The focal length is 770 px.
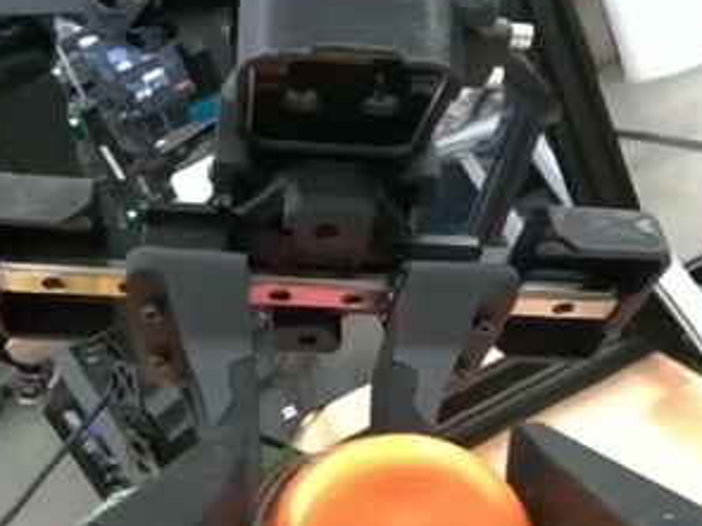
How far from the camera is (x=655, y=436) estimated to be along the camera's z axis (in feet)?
1.696

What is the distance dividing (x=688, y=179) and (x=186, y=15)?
325.3 cm

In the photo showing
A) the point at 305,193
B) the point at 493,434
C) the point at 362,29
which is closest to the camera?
the point at 362,29

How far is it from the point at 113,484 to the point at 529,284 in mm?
2471

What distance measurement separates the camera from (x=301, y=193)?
19.6cm

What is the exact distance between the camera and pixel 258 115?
17.8 centimetres

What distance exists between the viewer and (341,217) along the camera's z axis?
0.653 ft

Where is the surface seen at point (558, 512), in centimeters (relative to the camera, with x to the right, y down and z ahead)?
(2.4, 2.9, 8.8)

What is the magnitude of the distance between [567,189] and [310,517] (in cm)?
52.3

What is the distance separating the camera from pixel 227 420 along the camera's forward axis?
17.1cm

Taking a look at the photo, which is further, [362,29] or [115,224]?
[115,224]

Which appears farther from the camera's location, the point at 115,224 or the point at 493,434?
the point at 493,434

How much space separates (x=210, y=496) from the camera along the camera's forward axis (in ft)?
0.254

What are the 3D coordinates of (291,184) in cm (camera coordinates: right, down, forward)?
(-1.5, -2.0, 19.8)

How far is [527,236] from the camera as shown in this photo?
0.691 ft

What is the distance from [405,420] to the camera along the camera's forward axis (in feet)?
0.599

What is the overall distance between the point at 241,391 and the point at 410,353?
0.143 ft

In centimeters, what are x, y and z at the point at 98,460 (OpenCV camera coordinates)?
(-81.1, 63.4, 239.9)

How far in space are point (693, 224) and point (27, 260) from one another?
9.532ft

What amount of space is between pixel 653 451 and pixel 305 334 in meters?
0.362

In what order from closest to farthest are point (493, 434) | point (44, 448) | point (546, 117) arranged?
point (546, 117) → point (493, 434) → point (44, 448)

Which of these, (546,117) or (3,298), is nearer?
(3,298)

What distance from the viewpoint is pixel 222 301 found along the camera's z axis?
0.596 feet
